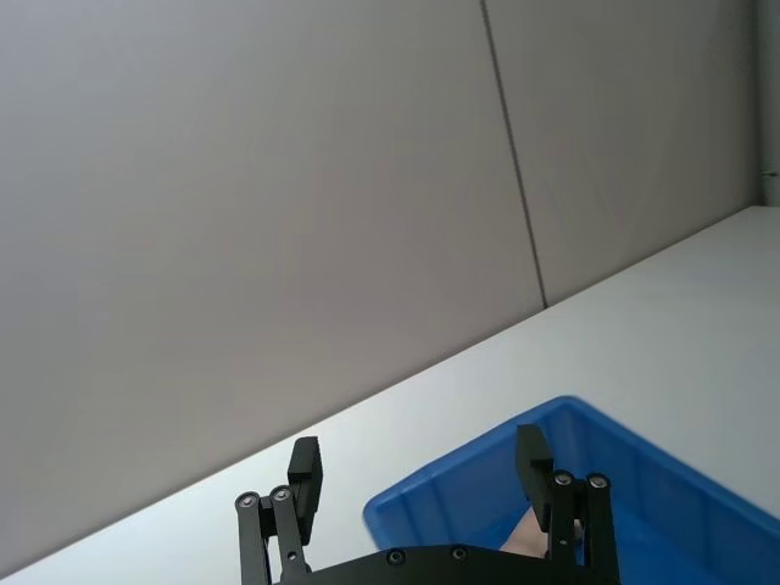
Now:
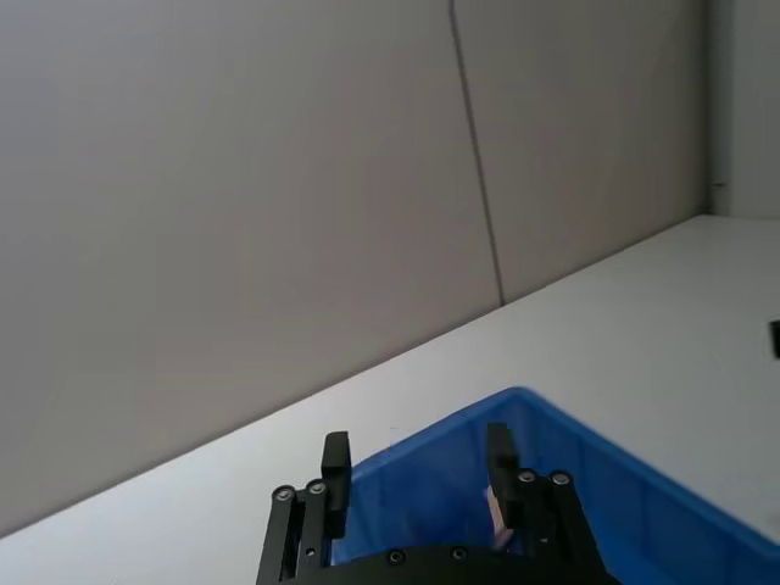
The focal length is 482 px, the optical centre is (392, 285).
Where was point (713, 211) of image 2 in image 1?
[767, 201]
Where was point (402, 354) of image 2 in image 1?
[446, 360]
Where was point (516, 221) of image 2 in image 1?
[557, 222]
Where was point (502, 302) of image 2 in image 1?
[545, 305]
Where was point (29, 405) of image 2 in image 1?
[97, 418]
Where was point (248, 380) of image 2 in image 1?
[296, 391]
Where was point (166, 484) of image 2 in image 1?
[223, 492]
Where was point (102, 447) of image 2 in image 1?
[163, 458]
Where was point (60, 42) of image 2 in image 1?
[114, 77]
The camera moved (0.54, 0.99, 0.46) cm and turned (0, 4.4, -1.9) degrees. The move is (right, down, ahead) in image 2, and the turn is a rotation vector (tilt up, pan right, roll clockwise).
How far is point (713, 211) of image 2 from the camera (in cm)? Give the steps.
In image 1: (767, 201)
Lens distortion: small
Without the rotation = (767, 201) rotated by (0, -4.4, 1.9) degrees = (713, 217)
Parallax in y = 217 - 211 = 6 px, too small to triangulate
Estimated depth ≈ 79.2 cm
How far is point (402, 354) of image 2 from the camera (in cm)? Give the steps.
In image 1: (446, 360)
Lens distortion: small
Without the rotation = (446, 360) rotated by (0, -4.4, 1.9) degrees = (406, 361)
Parallax in y = 361 - 354 = 7 px, too small to triangulate
Estimated depth ≈ 60.2 cm
